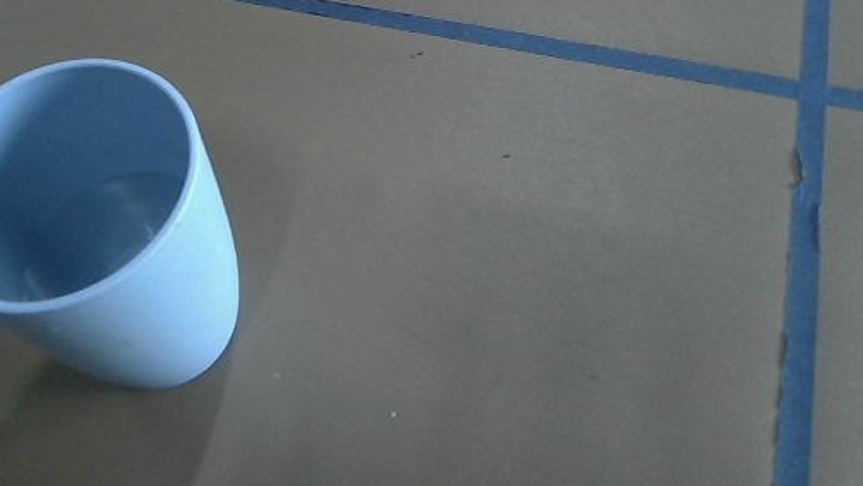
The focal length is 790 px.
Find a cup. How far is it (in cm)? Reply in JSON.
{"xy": [74, 222], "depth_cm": 27.9}
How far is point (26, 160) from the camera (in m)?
0.251
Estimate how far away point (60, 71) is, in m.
0.235
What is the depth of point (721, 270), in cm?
28.0
